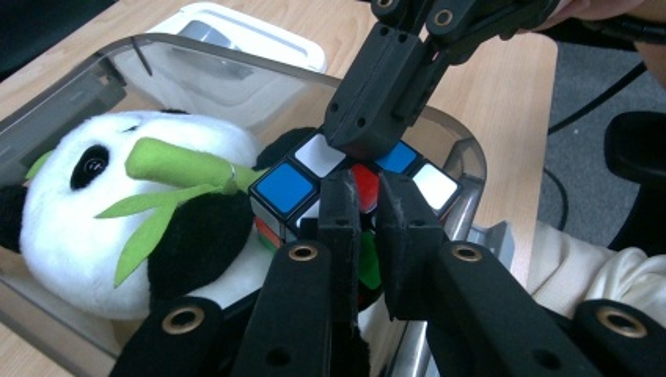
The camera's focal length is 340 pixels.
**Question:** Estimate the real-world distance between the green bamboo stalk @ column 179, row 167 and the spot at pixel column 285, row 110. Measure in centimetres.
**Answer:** 8.8

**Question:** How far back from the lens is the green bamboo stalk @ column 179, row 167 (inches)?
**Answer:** 5.0

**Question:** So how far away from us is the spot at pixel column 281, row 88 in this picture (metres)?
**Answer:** 0.196

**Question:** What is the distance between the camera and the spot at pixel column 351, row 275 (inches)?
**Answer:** 3.0

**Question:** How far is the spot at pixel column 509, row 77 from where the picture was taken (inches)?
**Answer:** 14.4

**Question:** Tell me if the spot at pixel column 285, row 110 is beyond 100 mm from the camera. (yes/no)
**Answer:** Yes

